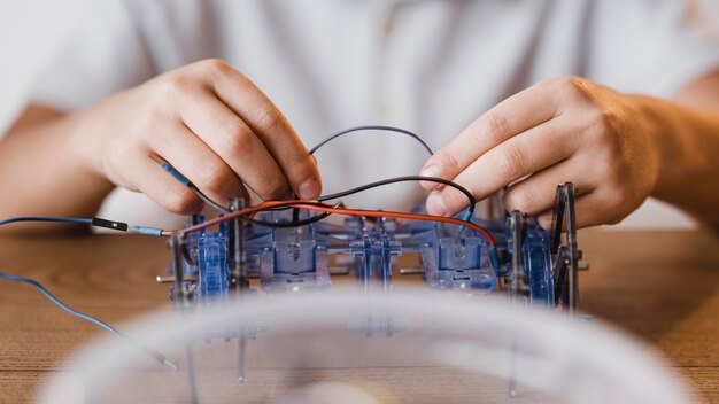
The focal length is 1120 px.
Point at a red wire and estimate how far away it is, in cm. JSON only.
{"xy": [334, 211], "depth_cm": 48.1}
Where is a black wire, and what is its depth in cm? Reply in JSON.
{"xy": [338, 196], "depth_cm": 48.5}
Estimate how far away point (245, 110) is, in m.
0.508
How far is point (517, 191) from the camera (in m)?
0.500
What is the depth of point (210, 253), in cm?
47.5
